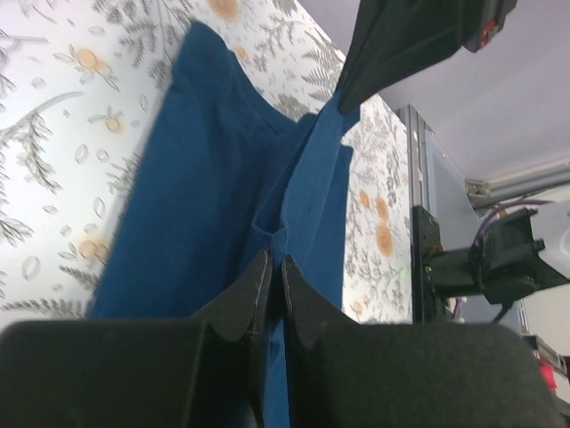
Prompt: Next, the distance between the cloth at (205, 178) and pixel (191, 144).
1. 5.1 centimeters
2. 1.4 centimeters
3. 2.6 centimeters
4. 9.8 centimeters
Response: 3.

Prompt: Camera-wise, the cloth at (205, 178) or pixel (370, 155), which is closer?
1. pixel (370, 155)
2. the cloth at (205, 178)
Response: 2.

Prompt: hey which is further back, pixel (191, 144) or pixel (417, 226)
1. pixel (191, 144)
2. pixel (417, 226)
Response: 2.

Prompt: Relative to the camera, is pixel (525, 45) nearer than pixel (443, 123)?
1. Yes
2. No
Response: 1.

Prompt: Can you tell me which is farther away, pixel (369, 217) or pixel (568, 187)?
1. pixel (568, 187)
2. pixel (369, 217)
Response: 1.

